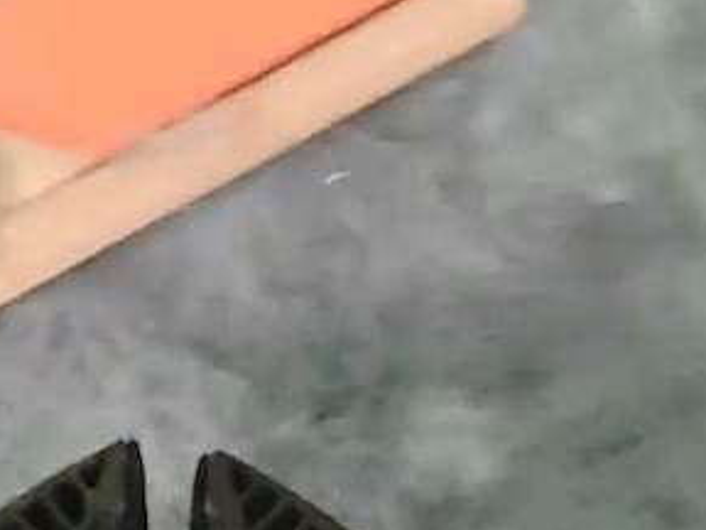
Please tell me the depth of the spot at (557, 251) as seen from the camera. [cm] 16.8 cm.
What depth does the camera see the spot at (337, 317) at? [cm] 16.3 cm.
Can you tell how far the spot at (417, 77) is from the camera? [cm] 15.8 cm.
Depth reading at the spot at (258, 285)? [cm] 16.0 cm.
